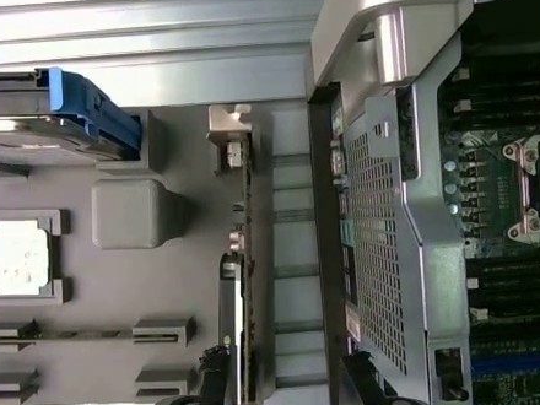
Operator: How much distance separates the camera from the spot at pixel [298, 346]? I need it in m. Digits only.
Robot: 0.34
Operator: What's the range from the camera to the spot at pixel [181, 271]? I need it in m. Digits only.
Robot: 0.34
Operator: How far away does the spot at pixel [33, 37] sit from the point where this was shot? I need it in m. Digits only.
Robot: 0.34
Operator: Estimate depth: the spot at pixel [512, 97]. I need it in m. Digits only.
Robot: 0.33
